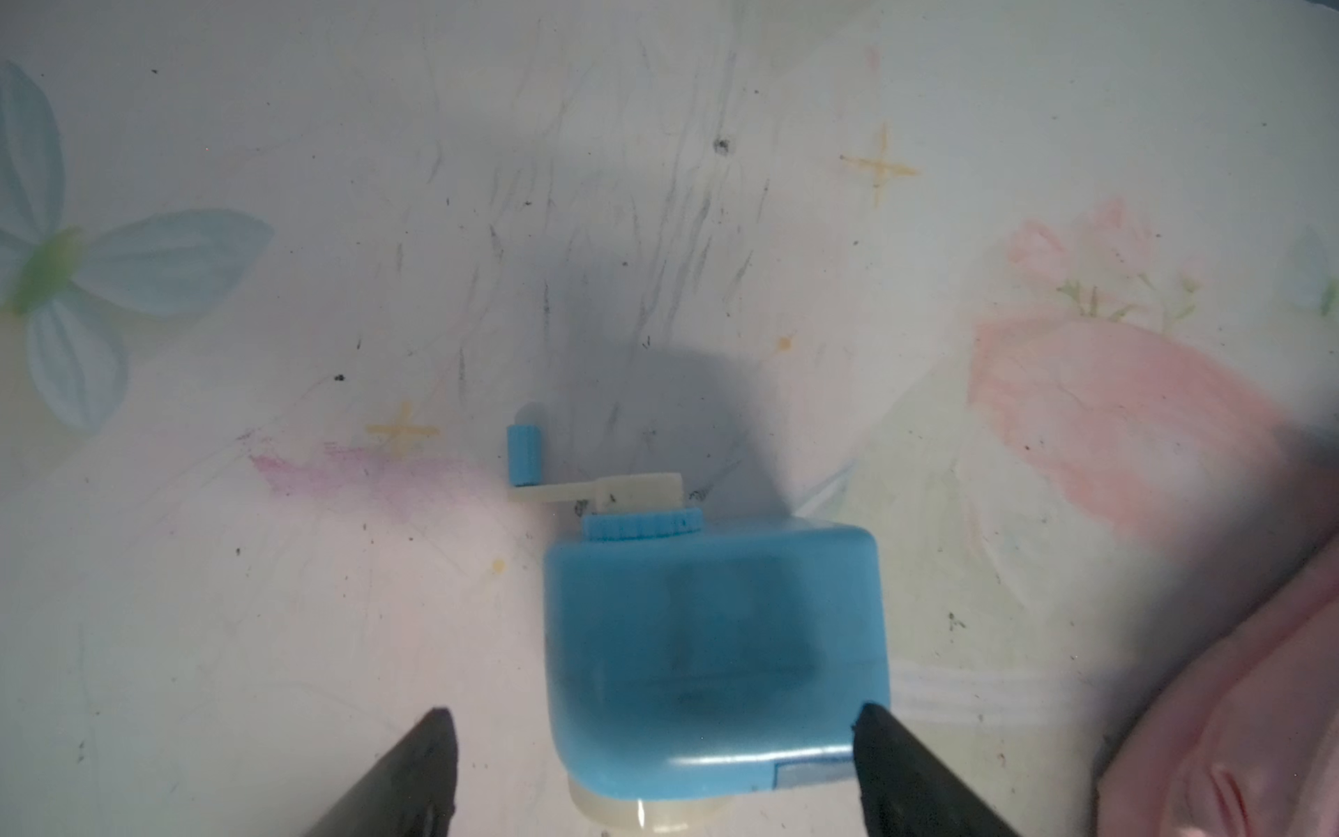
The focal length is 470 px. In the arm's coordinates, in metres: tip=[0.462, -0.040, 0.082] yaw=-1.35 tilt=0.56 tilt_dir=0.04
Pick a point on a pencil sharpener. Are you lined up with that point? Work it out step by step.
Pencil sharpener: pixel (713, 623)
Spot straight below the gripper: (648, 684)
Error right in the image ≈ 0.016 m
Error up in the image ≈ 0.012 m
Image right, in the arm's axes = (cos(yaw), sin(yaw)) = (cos(-1.35), sin(-1.35)) = (0.219, -0.976)
Image up, in the arm's axes = (-sin(yaw), cos(yaw)) = (0.976, 0.219)
Move = error right × image right + error up × image up = 0.016 × (0.219, -0.976) + 0.012 × (0.976, 0.219) = (0.015, -0.013) m
New position = tip + move = (0.462, -0.040) + (0.015, -0.013) = (0.477, -0.053) m
Length of the move = √(0.015² + (-0.013)²) = 0.01985 m
Lined up (within 0.02 m)? 0.01985 < 0.02, so yes
